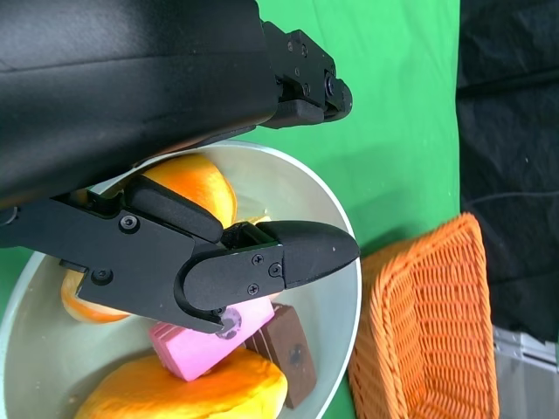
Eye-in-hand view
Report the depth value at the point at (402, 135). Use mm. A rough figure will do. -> 413
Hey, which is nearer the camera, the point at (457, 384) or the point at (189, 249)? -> point at (189, 249)
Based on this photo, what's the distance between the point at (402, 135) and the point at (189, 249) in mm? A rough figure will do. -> 367
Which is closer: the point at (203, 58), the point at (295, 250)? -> point at (203, 58)
